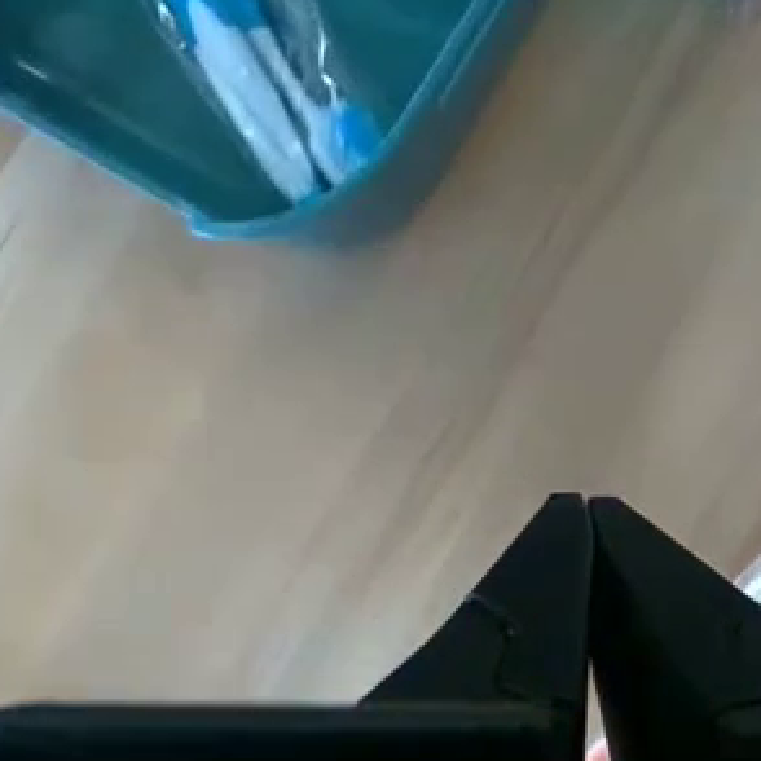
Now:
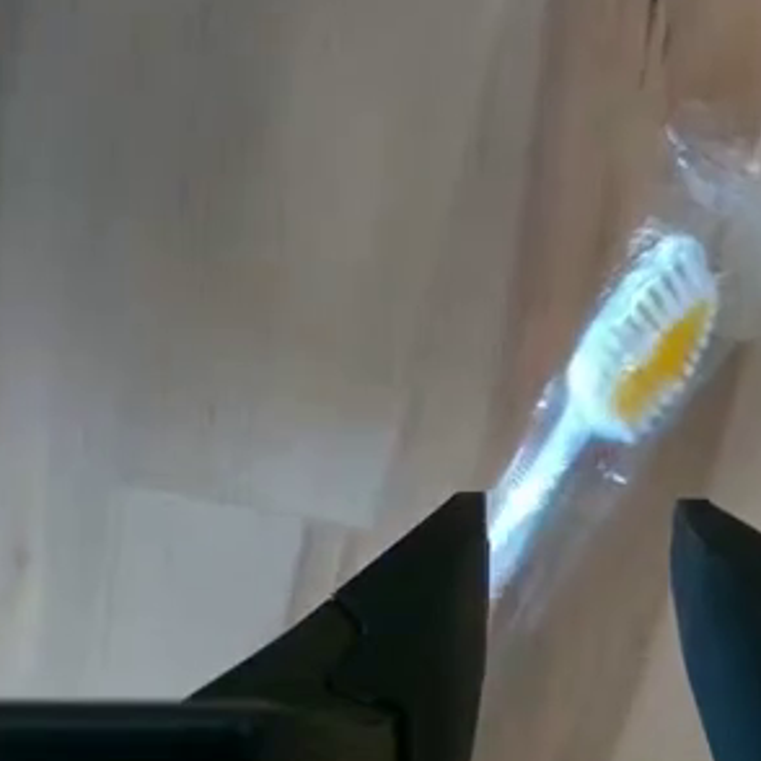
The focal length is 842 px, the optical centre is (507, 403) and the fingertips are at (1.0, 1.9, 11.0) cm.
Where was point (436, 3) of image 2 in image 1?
out of view
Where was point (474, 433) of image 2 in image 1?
[746, 529]
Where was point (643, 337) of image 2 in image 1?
out of view
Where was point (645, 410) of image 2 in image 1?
out of view
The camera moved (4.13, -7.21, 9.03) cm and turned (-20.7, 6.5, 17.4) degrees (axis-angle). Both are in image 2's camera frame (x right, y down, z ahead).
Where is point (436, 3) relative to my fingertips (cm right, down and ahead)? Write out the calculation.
Match in image 1: out of view, so can't triangulate
Estimated depth ≈ 12.0 cm
Right of the camera = (x - centre x) · depth / focal length = (436 - 507) · 12.0 / 842 = -1.0 cm
Down from the camera = (y - centre y) · depth / focal length = (3 - 403) · 12.0 / 842 = -5.7 cm
From the fingertips = (right, down, depth) - fingertips = (-1.0, -5.7, 12.0) - (1.0, 1.9, 11.0) = (-2.0, -7.6, 1.0) cm
Would closing now pinch that exact spot? no
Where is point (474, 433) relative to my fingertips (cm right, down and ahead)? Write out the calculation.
Match in image 1: (746, 529)
Lens distortion: small
With the camera's turn undone = (746, 529) rotated by (20.7, -6.5, -17.4) degrees = (631, 162)
Shift in y = 162 - 433 = -271 px
Pixels from centre = 162 - 403 = -241 px
Depth = (focal length · move down - pixels from centre · move ahead) / shift = (842 · (-7.21) - (-241) · 9.03) / (-271) = (-6070.82 - (-2176.23)) / (-271) = -3894.59 / (-271) = 14.4 cm
Right of the camera = (x - centre x) · depth / focal length = (474 - 507) · 14.4 / 842 = -0.6 cm
Down from the camera = (y - centre y) · depth / focal length = (433 - 403) · 14.4 / 842 = 0.5 cm
From the fingertips = (right, down, depth) - fingertips = (-0.6, 0.5, 14.4) - (1.0, 1.9, 11.0) = (-1.6, -1.4, 3.4) cm
Would closing now pinch that exact spot? no
